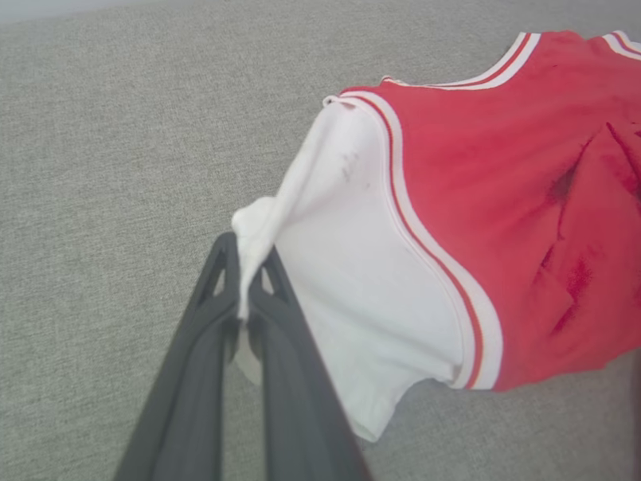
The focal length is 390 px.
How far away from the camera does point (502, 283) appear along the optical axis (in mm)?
179

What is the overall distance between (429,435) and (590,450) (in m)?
0.08

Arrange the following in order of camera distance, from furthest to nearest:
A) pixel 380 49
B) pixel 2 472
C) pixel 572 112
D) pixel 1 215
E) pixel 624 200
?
pixel 380 49, pixel 572 112, pixel 624 200, pixel 1 215, pixel 2 472

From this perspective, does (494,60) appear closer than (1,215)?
No

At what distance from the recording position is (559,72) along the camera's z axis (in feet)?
0.96

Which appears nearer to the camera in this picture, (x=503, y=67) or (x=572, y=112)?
(x=572, y=112)

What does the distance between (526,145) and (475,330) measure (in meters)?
0.13

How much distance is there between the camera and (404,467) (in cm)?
17.4

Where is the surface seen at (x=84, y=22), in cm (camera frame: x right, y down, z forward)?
(-18.1, -16.9, 26.7)

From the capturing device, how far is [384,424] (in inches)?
6.72

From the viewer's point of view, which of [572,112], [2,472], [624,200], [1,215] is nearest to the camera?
[2,472]

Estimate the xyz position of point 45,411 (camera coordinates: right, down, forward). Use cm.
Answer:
(-11.3, 7.2, 14.8)

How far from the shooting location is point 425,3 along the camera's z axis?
13.35 inches

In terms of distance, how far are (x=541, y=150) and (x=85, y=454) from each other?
0.27 meters

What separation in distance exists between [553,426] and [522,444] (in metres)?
0.02

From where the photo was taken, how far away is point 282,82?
25.8 centimetres

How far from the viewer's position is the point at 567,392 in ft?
0.67

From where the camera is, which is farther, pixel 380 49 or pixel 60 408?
pixel 380 49

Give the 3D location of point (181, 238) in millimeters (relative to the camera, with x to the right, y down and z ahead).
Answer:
(-70, -1, 192)

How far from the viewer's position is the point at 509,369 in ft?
0.57

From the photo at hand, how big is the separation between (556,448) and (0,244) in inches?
11.00

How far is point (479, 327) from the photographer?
0.16 metres

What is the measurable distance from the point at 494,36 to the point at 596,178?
0.545ft
